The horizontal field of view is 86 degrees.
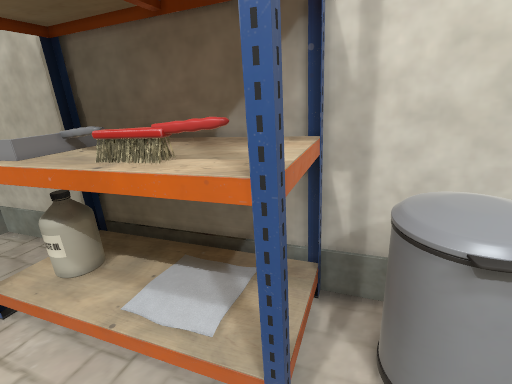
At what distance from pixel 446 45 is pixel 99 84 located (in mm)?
989

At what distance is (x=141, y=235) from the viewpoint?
107.6cm

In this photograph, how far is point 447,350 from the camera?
43.5 cm

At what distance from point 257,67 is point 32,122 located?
1207mm

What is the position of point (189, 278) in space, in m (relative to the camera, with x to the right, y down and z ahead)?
(-0.188, 0.245, 0.783)

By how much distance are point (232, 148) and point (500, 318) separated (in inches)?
20.65

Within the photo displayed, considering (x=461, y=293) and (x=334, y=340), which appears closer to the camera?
(x=461, y=293)

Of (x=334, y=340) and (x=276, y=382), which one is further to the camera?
(x=334, y=340)

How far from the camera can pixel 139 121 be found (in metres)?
0.920

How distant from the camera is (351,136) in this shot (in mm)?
697

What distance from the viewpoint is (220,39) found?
73.8cm

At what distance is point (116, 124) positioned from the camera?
96.0cm

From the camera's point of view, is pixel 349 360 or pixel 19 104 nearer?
pixel 349 360

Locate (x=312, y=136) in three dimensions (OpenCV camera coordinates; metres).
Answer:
(0.144, -0.142, 0.707)

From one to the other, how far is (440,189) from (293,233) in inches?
15.63

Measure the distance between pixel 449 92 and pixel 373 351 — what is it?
60.6cm

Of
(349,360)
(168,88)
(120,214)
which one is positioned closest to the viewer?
(349,360)

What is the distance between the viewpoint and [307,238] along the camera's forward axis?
83.3 cm

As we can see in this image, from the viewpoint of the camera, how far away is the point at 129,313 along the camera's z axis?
0.671 metres

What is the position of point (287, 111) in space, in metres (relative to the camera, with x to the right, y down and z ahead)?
(0.084, -0.213, 0.734)

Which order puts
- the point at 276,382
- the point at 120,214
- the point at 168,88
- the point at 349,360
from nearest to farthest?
the point at 276,382, the point at 349,360, the point at 168,88, the point at 120,214

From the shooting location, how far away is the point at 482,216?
1.358 feet

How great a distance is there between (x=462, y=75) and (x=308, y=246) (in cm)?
54.7
